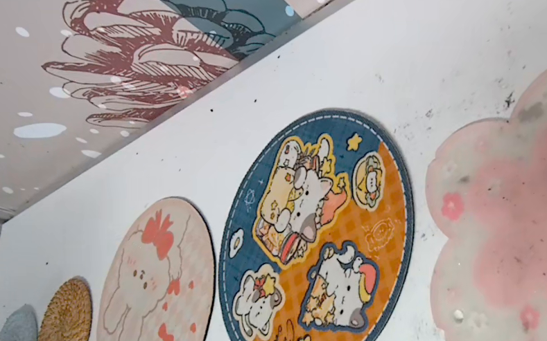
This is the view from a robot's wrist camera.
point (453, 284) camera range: 9.3in
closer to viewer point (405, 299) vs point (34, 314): Point (405, 299)
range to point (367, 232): 11.4in
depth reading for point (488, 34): 10.5in
